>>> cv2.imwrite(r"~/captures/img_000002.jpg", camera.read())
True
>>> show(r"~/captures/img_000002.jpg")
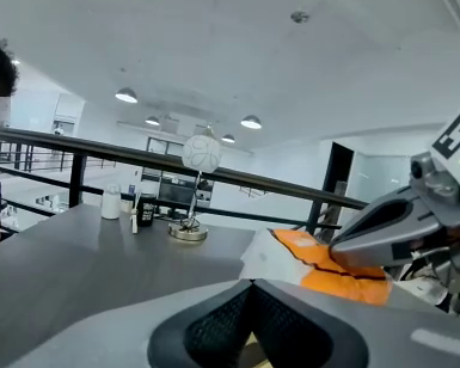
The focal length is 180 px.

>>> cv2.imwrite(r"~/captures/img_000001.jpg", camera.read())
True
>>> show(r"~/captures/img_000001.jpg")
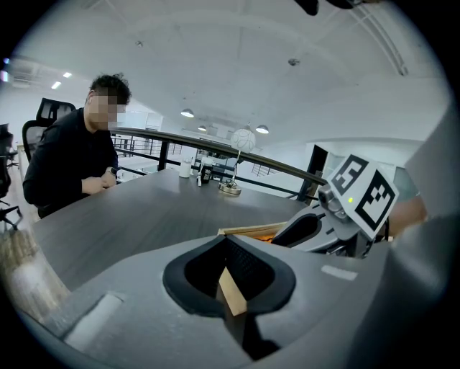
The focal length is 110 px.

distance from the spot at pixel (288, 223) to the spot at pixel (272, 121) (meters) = 4.98
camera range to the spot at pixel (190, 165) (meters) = 0.67
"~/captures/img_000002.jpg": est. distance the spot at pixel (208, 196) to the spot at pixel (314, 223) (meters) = 6.11
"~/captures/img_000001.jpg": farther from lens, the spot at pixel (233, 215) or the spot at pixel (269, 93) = spot at pixel (269, 93)
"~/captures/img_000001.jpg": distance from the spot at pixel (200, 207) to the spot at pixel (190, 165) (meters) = 0.38
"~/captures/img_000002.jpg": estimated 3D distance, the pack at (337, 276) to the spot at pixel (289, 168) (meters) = 4.81
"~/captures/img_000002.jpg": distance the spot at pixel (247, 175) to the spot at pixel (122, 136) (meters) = 6.21
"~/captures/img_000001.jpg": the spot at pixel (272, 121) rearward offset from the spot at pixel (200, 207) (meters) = 3.66
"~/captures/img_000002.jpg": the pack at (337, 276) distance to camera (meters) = 0.14
